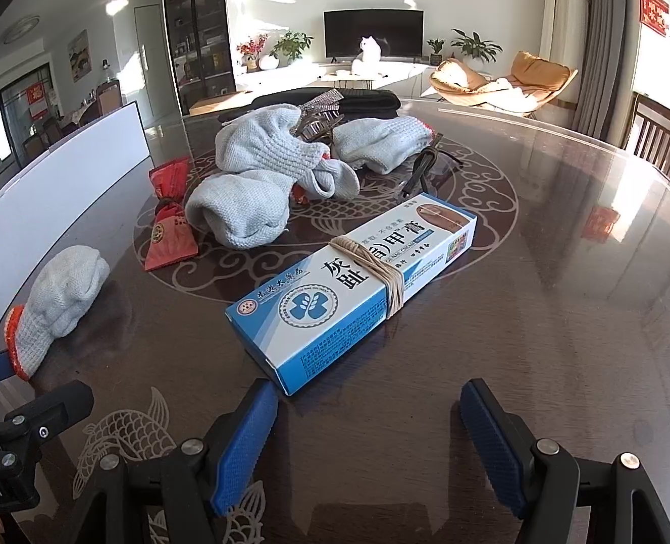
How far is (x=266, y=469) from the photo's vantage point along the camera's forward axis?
0.325ft

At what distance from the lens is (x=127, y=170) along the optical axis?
384 mm

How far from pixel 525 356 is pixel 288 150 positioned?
187 mm

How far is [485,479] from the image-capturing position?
8.6 cm

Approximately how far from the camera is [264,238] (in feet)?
0.545

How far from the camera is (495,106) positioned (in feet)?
4.465

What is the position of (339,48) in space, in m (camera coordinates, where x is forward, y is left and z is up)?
(2.359, 0.015, 2.104)

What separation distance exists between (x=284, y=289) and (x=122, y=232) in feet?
0.722

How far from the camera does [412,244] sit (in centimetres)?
15.1

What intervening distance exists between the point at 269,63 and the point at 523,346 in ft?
10.797

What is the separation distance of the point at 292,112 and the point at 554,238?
0.679ft

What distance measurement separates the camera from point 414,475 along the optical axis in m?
0.093

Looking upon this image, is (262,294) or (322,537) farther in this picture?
(262,294)

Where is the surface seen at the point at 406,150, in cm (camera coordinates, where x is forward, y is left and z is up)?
(26.2, -6.2, 11.1)

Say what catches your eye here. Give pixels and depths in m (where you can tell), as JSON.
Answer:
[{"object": "red packet", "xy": [170, 229], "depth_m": 0.194}, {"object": "rubber band", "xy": [391, 279]}]

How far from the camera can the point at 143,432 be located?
0.361ft

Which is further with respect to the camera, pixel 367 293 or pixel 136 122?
pixel 136 122

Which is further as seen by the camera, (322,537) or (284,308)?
(284,308)
